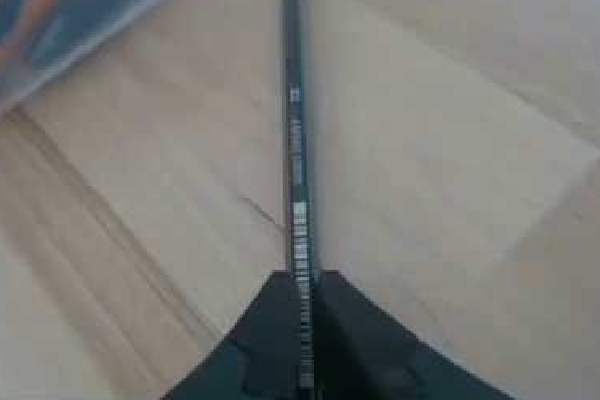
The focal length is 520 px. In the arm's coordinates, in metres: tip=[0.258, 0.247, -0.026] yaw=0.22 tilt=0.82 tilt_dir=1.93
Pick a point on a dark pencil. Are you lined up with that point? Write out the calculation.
Dark pencil: at (300, 228)
Spot straight below the gripper: (312, 305)
Error right in the image ≈ -0.001 m
Error up in the image ≈ 0.013 m
Image right, in the arm's axes = (cos(yaw), sin(yaw)) = (cos(0.22), sin(0.22)) = (0.976, 0.218)
Image up, in the arm's axes = (-sin(yaw), cos(yaw)) = (-0.218, 0.976)
Move = error right * image right + error up * image up = -0.001 * (0.976, 0.218) + 0.013 * (-0.218, 0.976) = (-0.004, 0.012) m
Goal = tip + move = (0.258, 0.247) + (-0.004, 0.012) = (0.254, 0.259) m
Length of the move = sqrt((-0.004)^2 + 0.012^2) = 0.013 m
Lined up (within 0.02 m)? 0.013 < 0.02, so yes
